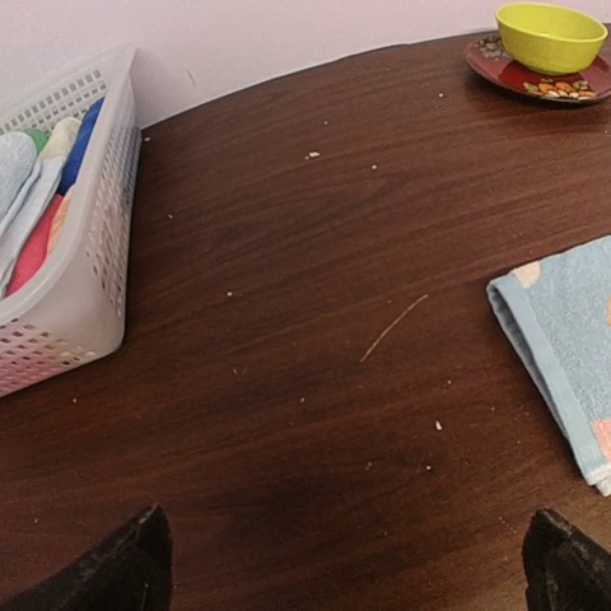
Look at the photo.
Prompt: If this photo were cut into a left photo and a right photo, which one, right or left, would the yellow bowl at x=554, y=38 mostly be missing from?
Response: left

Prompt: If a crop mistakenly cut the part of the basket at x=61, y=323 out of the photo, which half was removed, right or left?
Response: left

